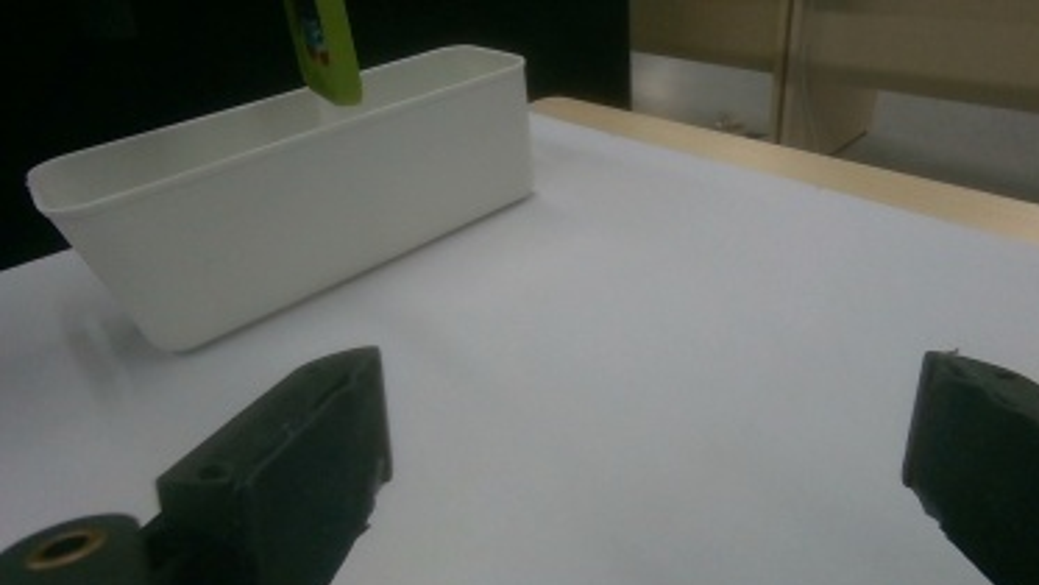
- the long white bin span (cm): 25.5
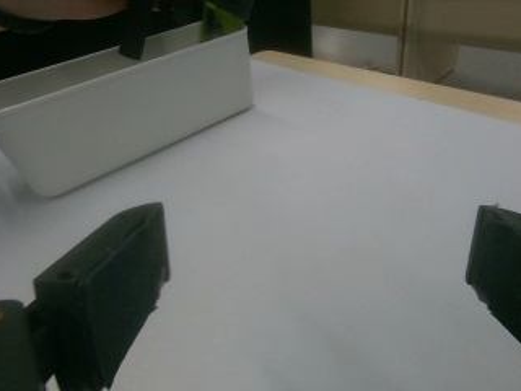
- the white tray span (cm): 25.5
